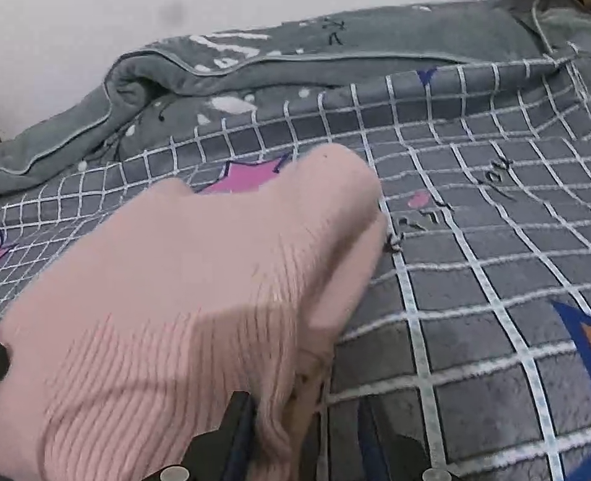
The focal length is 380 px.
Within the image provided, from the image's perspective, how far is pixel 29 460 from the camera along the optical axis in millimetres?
96

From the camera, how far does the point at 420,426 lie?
0.119m

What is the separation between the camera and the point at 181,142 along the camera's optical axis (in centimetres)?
50.6

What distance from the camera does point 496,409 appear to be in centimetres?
11.4

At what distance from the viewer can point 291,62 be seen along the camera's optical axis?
0.488 meters

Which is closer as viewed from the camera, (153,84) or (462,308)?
(462,308)

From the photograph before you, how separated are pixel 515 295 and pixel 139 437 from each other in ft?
0.566

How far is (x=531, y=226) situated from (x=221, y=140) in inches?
15.35

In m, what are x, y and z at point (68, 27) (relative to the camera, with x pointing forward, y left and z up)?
(0.825, 0.635, 0.641)

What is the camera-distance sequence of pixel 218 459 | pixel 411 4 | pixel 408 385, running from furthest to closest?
pixel 411 4 → pixel 408 385 → pixel 218 459

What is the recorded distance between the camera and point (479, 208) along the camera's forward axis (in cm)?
25.7

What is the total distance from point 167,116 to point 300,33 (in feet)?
0.821

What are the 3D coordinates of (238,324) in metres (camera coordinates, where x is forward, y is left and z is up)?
(0.125, 0.019, -0.028)

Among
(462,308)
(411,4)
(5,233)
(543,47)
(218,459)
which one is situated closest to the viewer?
(218,459)

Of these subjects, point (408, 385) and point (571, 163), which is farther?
point (571, 163)

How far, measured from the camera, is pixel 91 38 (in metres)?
0.844

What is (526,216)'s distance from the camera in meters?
0.238

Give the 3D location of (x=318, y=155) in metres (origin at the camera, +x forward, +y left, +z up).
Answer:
(0.222, -0.013, 0.050)

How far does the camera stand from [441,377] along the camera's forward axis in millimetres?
133

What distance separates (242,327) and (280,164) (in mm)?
332

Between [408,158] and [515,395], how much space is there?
28.4 cm

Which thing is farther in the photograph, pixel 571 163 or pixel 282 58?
pixel 282 58

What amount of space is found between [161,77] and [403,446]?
1.940 ft
